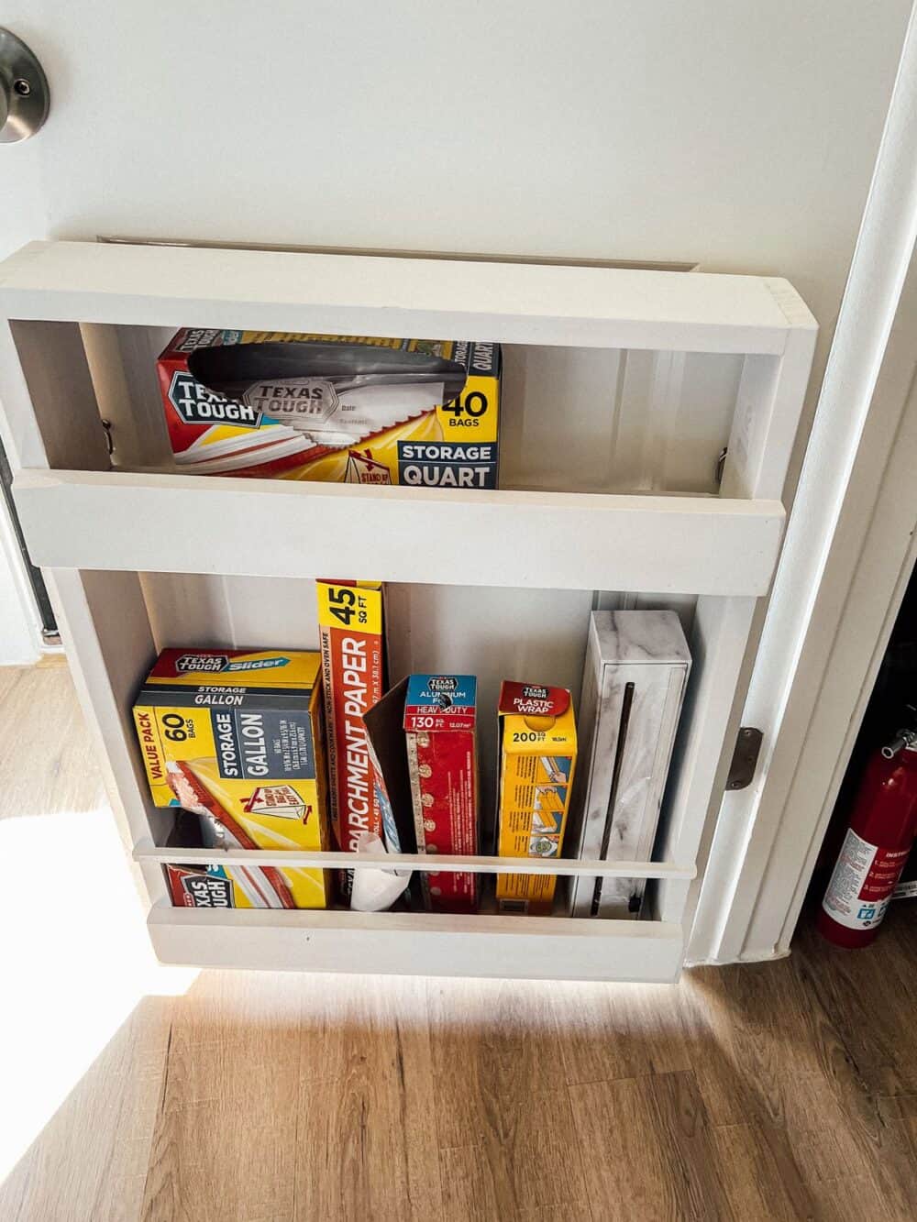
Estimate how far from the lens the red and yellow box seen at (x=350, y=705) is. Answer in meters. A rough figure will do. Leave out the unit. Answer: 1.06
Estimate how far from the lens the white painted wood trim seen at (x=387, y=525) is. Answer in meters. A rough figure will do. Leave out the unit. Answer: 0.89
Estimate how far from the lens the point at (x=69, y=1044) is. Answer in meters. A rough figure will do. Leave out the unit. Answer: 1.22
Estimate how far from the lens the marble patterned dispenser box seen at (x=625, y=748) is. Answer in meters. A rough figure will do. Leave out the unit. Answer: 1.04
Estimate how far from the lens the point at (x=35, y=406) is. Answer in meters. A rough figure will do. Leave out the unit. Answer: 0.87
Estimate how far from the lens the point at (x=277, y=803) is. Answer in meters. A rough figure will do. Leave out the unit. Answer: 1.07
